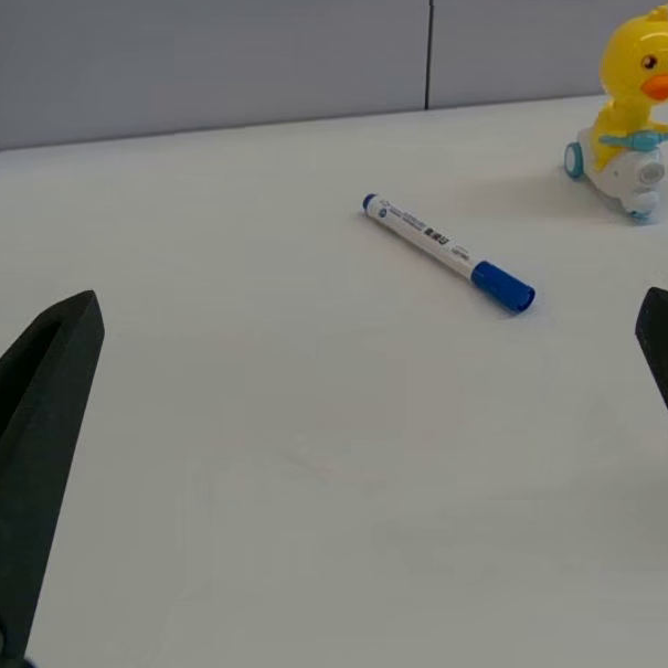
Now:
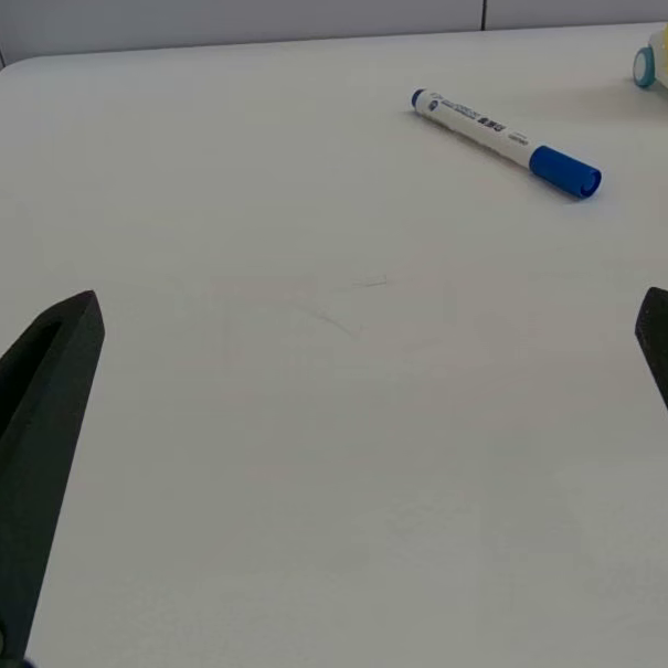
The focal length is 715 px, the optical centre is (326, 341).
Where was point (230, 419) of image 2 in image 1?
[216, 567]
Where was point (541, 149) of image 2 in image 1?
[481, 265]
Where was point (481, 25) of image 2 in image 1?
[425, 105]
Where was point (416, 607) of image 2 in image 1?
out of view
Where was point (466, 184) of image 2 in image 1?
[415, 298]
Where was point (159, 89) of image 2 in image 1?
[124, 189]
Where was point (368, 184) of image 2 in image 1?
[326, 301]
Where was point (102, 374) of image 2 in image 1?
[98, 525]
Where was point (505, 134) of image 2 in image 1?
[448, 247]
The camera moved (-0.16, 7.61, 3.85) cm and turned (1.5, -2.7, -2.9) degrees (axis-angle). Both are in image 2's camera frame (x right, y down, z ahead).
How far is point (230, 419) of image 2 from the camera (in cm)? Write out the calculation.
Same point in image 1: (216, 567)
Lens distortion: small
With the camera's turn undone = (216, 567) rotated by (-1.5, 2.7, 2.9) degrees = (238, 581)
Disparity in y = 581 - 419 = 162 px
Pixels from centre = 581 - 341 = 240 px
Depth = (focal length × move down - pixels from centre × move ahead) / disparity = (715 × 7.61 - 240 × 3.85) / 162 = (5441.15 - 924) / 162 = 4517.15 / 162 = 27.9 cm
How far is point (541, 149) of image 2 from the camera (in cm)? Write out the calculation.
Same point in image 1: (481, 265)
Lens distortion: small
With the camera's turn undone = (481, 265) rotated by (-1.5, 2.7, 2.9) degrees = (519, 292)
Disparity in y = 292 - 149 = 143 px
Pixels from centre = 292 - 341 = -49 px
Depth = (focal length × move down - pixels from centre × move ahead) / disparity = (715 × 7.61 - (-49) × 3.85) / 143 = (5441.15 - (-188.65)) / 143 = 5629.8 / 143 = 39.4 cm
